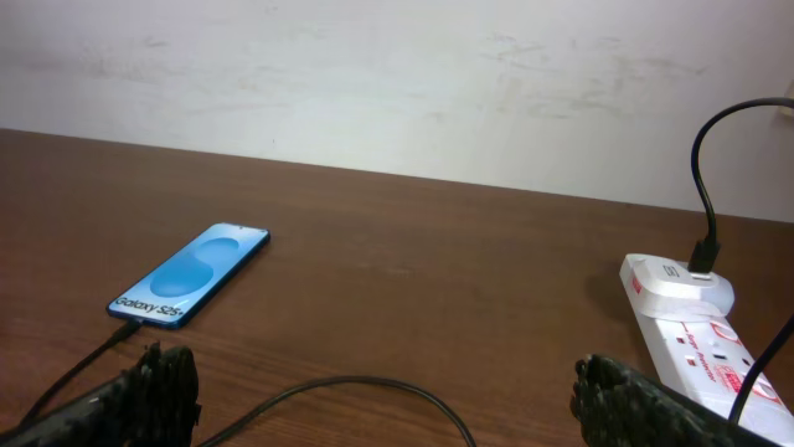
Along the gripper's pointing direction, would the socket strip at x=695, y=335 lie beyond a 400 mm advance?
1: No 2: Yes
1
how far left or right do the fingers have to go to be in line with the socket strip at x=695, y=335
1: right: 233 mm 2: left: 233 mm
1
